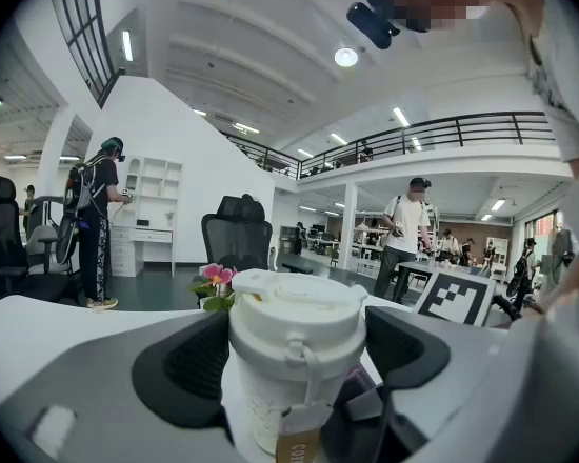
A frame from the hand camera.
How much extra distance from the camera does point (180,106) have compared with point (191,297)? How much farther point (180,106) is than point (191,297) from the camera: 0.55 m.
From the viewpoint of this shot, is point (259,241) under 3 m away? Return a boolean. True
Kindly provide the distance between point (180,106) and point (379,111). The straight-line distance between point (180,106) and point (379,111) is 6.07 m.
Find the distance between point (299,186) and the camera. Looking through the camera, point (299,186) is about 5.93 m away.
